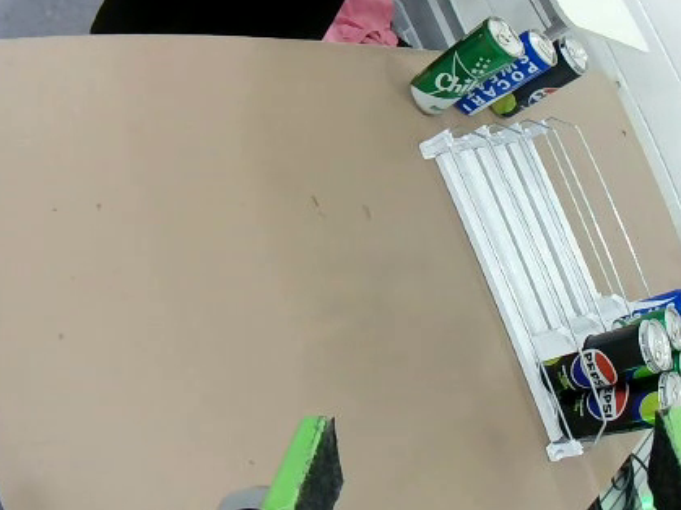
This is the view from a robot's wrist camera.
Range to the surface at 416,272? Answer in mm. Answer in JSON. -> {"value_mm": 560}
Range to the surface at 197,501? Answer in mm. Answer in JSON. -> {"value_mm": 366}
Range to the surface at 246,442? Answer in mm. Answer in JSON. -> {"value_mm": 404}
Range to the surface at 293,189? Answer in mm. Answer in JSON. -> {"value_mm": 501}
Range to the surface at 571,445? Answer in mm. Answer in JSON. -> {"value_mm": 586}
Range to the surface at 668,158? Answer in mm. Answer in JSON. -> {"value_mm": 1864}
